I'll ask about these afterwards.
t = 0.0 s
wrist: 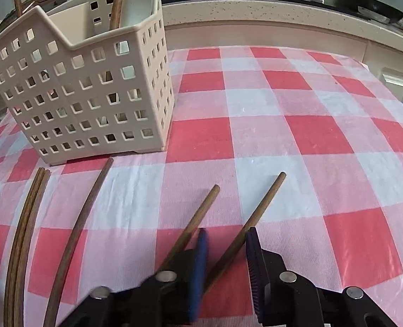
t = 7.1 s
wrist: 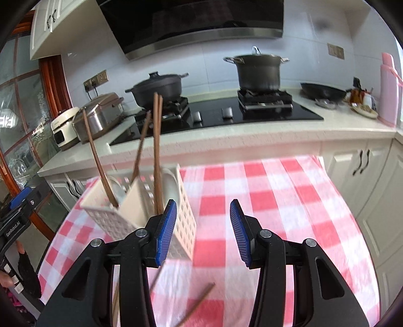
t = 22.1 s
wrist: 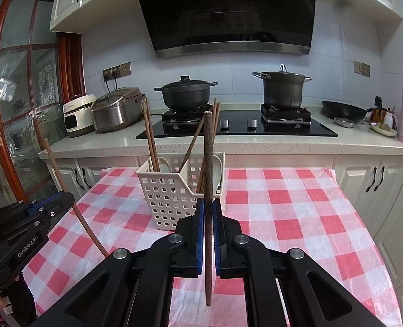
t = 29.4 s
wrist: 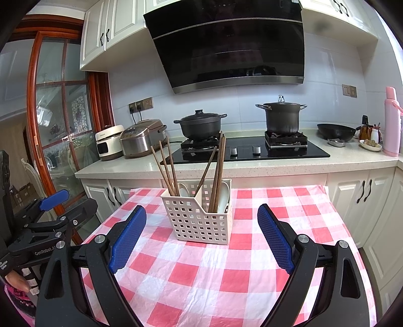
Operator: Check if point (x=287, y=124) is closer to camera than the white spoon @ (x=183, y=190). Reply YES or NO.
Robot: NO
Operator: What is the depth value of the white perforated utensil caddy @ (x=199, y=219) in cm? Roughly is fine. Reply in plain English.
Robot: In camera coordinates, the white perforated utensil caddy @ (x=199, y=219) has a depth of 33 centimeters.
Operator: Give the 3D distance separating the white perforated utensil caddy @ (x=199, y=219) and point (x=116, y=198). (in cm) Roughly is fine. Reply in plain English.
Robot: The distance of the white perforated utensil caddy @ (x=199, y=219) from point (x=116, y=198) is about 73 centimeters.
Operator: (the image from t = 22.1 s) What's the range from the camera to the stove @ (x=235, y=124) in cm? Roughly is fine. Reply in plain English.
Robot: Along the camera's viewing axis, the stove @ (x=235, y=124) is 70 centimeters out.
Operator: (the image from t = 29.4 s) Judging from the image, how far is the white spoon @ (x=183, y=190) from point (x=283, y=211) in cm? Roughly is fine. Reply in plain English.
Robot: Straight-line distance, the white spoon @ (x=183, y=190) to point (x=283, y=211): 31 centimeters.
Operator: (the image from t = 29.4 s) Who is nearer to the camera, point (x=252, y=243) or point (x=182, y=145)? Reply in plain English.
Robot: For point (x=252, y=243) versus point (x=182, y=145), closer to the camera is point (x=252, y=243).
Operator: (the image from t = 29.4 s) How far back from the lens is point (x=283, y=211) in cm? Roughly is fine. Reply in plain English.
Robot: The distance between the lens and point (x=283, y=211) is 42 centimeters.
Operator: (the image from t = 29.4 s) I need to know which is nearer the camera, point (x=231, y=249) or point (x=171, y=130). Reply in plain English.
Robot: Between point (x=231, y=249) and point (x=171, y=130), the one closer to the camera is point (x=231, y=249).
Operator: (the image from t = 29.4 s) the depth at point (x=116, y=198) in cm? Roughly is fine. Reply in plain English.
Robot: The z-distance from the camera to point (x=116, y=198) is 84 centimeters.
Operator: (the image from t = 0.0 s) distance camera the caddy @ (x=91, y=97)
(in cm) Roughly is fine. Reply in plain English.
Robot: The caddy @ (x=91, y=97) lies at roughly 14 centimeters from the camera.
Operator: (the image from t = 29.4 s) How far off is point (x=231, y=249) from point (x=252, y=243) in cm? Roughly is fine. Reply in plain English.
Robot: Straight-line distance, point (x=252, y=243) to point (x=231, y=249): 6 centimeters.
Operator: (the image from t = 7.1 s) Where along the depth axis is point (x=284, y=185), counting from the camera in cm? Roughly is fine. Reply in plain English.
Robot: The estimated depth of point (x=284, y=185) from the camera is 34 centimeters.
